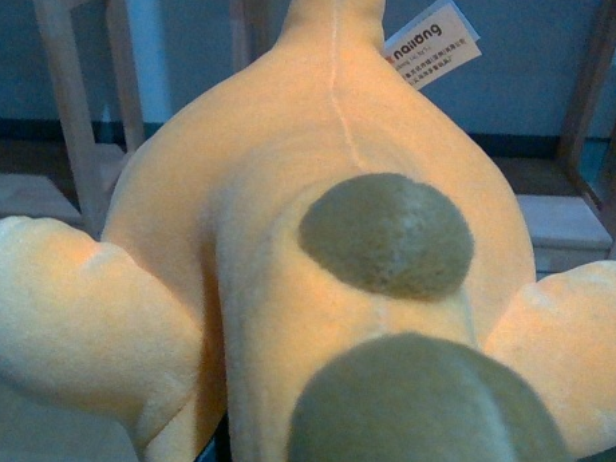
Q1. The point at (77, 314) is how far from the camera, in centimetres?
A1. 10.6 centimetres

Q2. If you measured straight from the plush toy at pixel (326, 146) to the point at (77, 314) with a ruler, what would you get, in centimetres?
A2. 6.0 centimetres

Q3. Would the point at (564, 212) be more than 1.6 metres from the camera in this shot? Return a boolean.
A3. false

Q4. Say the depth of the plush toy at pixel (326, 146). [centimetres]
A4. 10.0 centimetres

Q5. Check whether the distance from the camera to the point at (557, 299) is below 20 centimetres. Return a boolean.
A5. true

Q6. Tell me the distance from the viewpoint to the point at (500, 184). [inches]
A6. 5.4 inches

